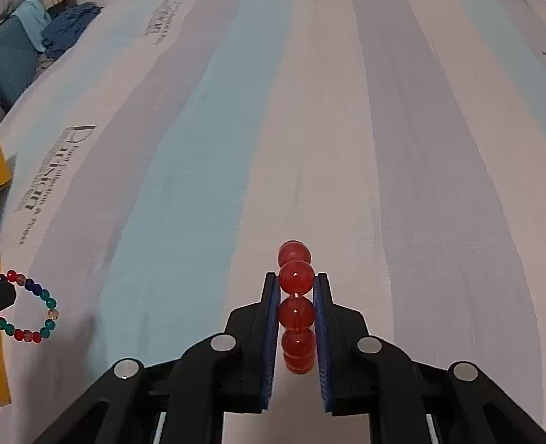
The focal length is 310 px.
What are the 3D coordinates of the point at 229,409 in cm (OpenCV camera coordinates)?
(-1.1, 4.6, 6.7)

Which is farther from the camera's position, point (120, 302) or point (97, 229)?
point (97, 229)

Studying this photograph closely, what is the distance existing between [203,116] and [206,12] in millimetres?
463

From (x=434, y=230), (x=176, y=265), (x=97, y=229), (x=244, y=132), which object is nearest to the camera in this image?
(x=434, y=230)

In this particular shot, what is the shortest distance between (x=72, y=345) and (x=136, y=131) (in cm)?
33.3

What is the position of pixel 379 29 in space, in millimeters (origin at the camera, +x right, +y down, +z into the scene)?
(213, -398, 533)

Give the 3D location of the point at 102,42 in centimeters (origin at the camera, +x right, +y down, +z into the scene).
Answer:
(-53.2, -52.7, 73.2)

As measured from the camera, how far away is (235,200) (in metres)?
0.346

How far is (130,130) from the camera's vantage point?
0.460 meters

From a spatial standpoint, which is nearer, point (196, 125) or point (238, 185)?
point (238, 185)

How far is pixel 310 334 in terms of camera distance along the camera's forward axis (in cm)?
11.8

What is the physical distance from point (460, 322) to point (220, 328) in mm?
213

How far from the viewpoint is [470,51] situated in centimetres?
46.5

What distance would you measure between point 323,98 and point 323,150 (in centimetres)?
11.2

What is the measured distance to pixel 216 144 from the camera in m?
0.405

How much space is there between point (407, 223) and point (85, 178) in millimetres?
441

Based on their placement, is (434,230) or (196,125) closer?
(434,230)

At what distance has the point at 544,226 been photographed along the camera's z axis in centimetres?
25.7

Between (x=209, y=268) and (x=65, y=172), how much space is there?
0.335 metres

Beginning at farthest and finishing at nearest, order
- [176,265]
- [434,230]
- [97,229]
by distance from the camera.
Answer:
[97,229] → [176,265] → [434,230]

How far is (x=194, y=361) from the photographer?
2.78 inches

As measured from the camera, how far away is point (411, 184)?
32.2 cm

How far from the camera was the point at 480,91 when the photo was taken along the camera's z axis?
0.400 meters
